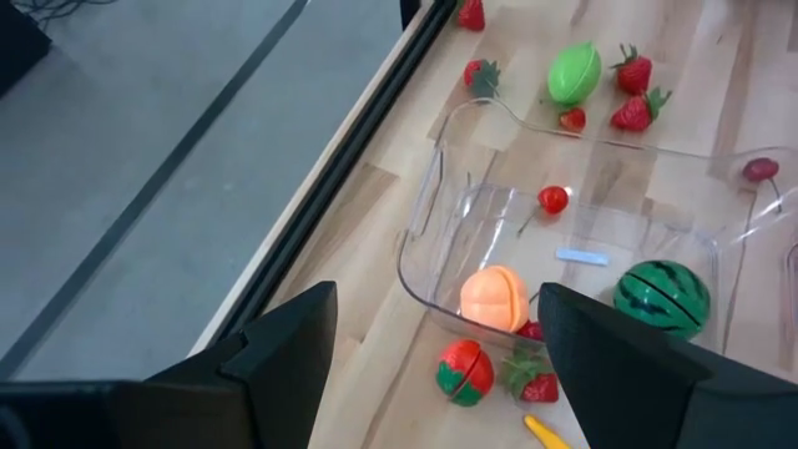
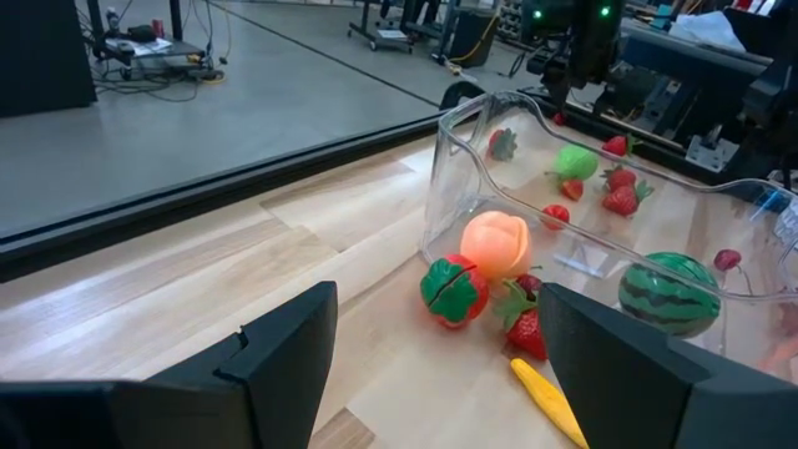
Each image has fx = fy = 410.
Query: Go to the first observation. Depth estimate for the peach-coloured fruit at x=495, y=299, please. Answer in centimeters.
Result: 30.4cm
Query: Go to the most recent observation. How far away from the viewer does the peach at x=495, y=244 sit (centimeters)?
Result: 27.9cm
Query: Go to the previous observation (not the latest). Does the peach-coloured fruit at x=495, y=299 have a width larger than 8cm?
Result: no
